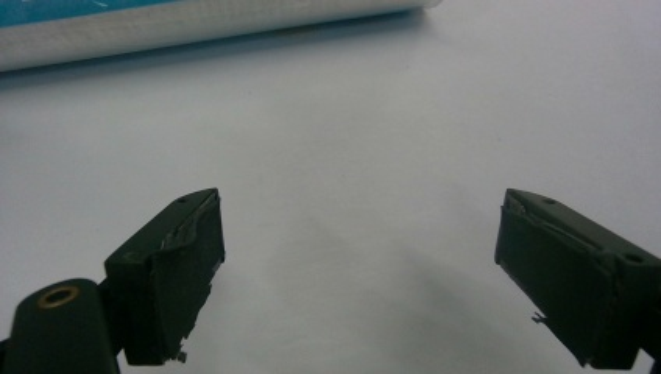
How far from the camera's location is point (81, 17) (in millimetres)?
143

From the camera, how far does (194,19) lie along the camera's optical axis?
0.515 feet

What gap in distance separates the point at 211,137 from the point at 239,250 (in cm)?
5.3

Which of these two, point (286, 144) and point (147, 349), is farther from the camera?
point (286, 144)

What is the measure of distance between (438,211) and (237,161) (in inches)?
3.34

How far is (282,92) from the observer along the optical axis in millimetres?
161

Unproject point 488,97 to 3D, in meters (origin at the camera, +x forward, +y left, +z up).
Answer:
(0.167, -0.079, 0.044)

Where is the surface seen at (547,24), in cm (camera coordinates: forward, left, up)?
(20.0, -13.0, 9.7)

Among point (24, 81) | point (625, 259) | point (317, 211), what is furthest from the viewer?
point (24, 81)

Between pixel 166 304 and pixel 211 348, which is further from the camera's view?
pixel 211 348

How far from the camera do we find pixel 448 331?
114 millimetres

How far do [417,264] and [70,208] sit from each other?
133mm

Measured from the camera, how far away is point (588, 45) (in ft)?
0.629

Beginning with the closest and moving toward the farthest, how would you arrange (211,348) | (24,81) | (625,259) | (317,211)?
1. (625,259)
2. (211,348)
3. (317,211)
4. (24,81)

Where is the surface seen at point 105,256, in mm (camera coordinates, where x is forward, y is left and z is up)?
(120, 80, -25)

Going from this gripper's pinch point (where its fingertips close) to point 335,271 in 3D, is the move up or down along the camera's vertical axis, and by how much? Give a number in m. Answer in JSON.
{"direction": "down", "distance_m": 0.024}

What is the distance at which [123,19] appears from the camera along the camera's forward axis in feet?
0.483

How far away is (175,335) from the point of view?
68mm

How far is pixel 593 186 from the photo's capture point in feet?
0.477

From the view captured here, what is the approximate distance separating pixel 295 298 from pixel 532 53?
0.180 meters

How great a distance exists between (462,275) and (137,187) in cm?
12.9

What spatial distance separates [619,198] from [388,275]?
107mm

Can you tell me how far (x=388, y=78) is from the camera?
0.170 metres

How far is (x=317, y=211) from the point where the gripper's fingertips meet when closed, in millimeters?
25

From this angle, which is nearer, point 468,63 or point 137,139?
point 137,139

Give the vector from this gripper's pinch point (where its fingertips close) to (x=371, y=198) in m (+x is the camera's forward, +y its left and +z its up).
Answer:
(0.024, -0.008, 0.002)

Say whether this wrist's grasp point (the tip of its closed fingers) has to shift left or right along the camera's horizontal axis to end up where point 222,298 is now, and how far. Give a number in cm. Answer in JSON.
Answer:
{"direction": "left", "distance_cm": 4.6}
